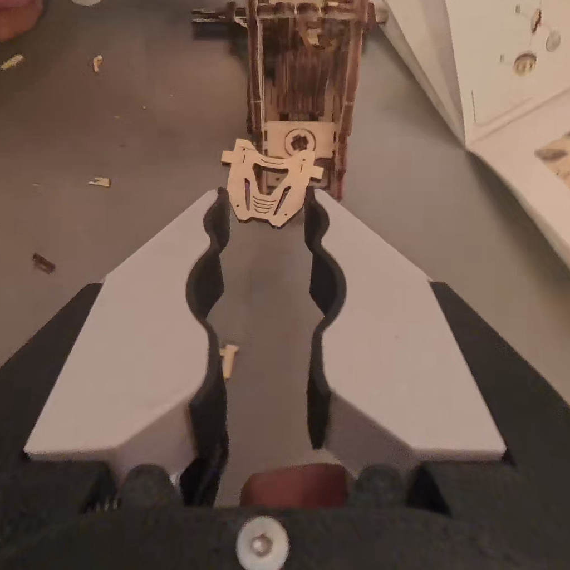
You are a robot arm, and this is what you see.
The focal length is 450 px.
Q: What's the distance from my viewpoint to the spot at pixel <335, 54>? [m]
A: Its depth is about 0.157 m.
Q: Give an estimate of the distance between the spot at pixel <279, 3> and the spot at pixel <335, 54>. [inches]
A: Around 1.1 in, point to point.
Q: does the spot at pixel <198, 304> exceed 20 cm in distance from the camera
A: No.
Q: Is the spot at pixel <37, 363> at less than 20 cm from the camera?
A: Yes.
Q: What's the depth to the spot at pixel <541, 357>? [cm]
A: Around 19.2 cm.
